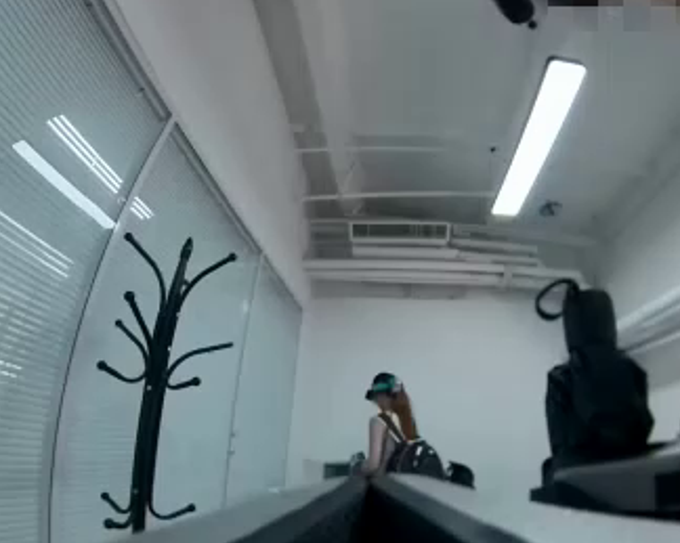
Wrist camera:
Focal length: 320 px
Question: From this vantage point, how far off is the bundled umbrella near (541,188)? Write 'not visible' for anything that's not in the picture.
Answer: not visible

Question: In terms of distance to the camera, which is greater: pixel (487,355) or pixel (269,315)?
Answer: Pixel (487,355), it's more distant.

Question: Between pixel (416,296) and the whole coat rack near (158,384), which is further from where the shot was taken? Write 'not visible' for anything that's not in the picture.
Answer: That's pixel (416,296).

